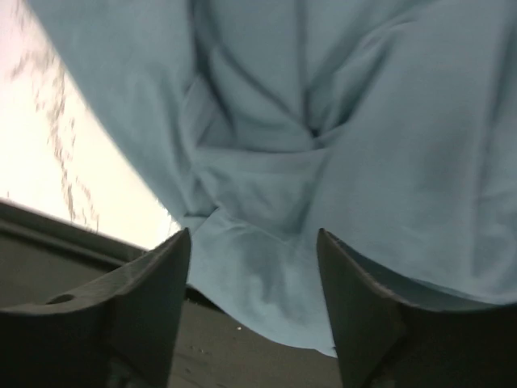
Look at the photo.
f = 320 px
* **hand lateral shift for the cloth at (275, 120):** 1.4 cm to the right
* **the cloth approach depth from the gripper tips:** 7.5 cm
